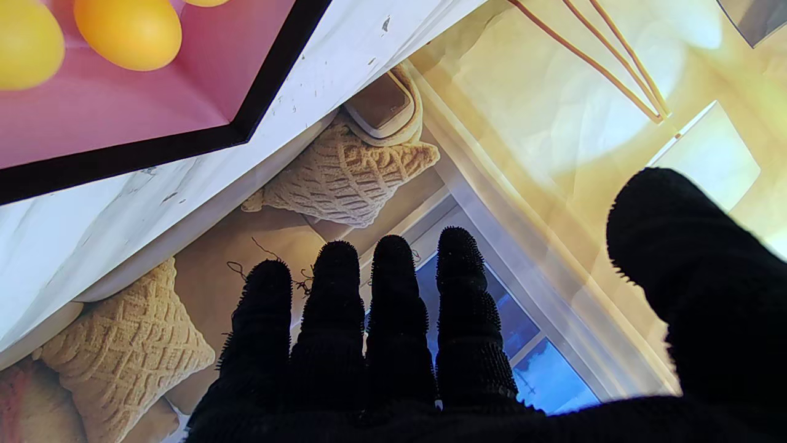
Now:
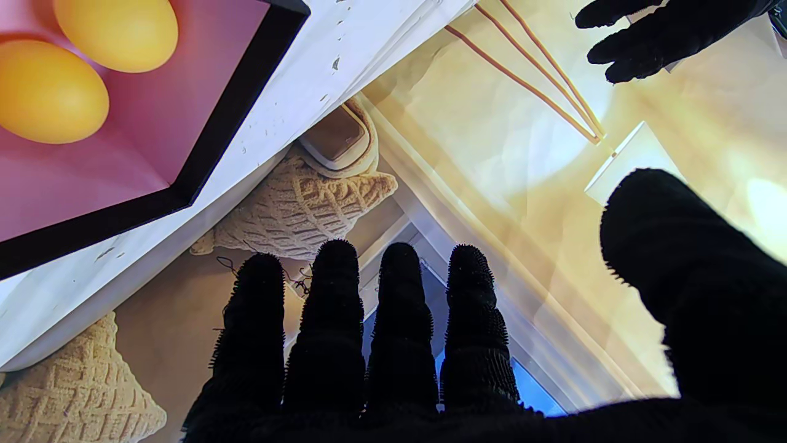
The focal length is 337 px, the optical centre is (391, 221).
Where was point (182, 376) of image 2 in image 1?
[229, 320]
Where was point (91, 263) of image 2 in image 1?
[158, 204]
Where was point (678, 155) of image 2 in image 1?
[752, 139]
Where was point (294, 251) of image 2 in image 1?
[335, 215]
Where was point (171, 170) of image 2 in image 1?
[230, 108]
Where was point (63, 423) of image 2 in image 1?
[129, 351]
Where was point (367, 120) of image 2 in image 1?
[413, 89]
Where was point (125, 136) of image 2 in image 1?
[192, 74]
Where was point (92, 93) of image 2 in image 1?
[167, 23]
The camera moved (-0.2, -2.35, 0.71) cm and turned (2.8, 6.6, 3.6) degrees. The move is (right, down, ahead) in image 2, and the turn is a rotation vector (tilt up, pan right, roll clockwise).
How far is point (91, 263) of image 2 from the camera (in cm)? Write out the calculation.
In image 1: (158, 204)
Lens distortion: small
Without the rotation = (158, 204) rotated by (-2.8, -6.6, -3.6) degrees = (95, 237)
Disparity in y = 237 - 263 = -26 px
Pixels from centre = 237 - 221 = 16 px
Depth = (focal length * move down - pixels from centre * move ahead) / disparity = (337 * (-2.35) - 16 * 0.71) / (-26) = (-791.95 - 11.36) / (-26) = -803.31 / (-26) = 30.9 cm
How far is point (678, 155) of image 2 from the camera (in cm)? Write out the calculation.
In image 1: (752, 139)
Lens distortion: too large to triangulate
Depth by eye ≈ 71.5 cm
